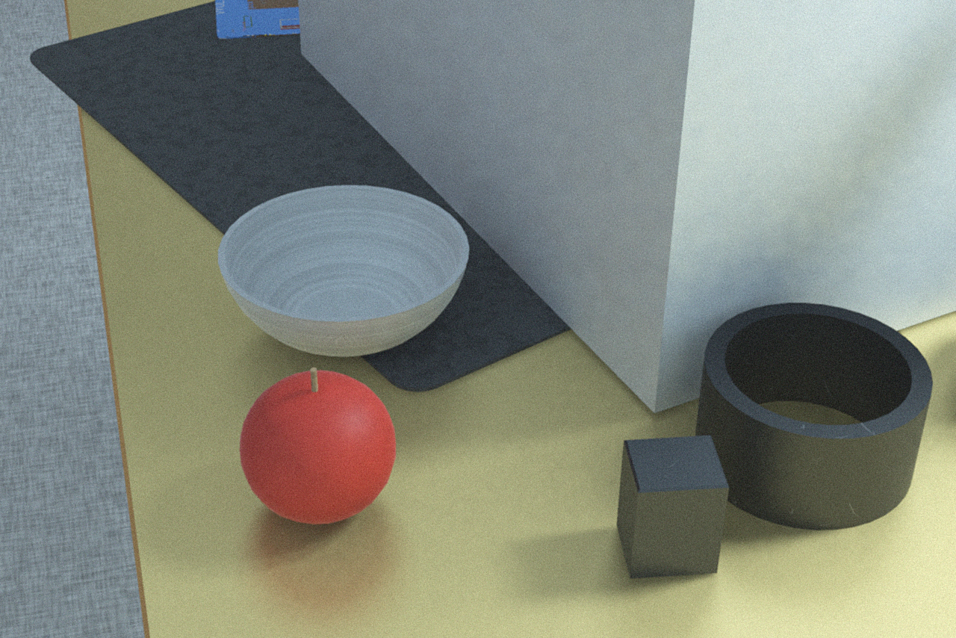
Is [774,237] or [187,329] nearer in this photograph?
[774,237]

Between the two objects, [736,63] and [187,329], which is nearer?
[736,63]

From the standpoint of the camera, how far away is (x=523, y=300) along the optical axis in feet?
2.512

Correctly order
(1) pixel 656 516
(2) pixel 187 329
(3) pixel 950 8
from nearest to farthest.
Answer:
(1) pixel 656 516 < (3) pixel 950 8 < (2) pixel 187 329

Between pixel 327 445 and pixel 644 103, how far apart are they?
0.186m

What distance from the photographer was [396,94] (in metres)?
0.863

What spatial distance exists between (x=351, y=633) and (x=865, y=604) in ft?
0.645

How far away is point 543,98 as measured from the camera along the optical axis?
0.711 meters

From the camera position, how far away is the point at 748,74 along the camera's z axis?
616 mm

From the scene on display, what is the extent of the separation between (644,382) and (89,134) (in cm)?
38.2

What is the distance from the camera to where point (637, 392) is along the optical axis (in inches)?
27.76

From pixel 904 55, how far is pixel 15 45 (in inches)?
93.23

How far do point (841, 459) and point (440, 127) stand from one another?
0.303m

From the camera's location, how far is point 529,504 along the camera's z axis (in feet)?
2.131

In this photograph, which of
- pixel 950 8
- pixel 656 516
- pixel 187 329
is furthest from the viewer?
pixel 187 329

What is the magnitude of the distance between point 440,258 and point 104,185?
8.45 inches

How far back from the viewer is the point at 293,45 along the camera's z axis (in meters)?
0.992

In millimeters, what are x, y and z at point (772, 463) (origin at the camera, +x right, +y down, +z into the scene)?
(117, 57, 626)

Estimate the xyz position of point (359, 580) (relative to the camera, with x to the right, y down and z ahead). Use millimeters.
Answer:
(-46, 102, 613)

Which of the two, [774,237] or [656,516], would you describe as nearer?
[656,516]

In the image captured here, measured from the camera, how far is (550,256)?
0.746m

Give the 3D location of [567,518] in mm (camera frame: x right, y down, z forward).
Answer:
(37, 81, 643)

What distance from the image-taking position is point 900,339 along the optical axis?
66.5 cm
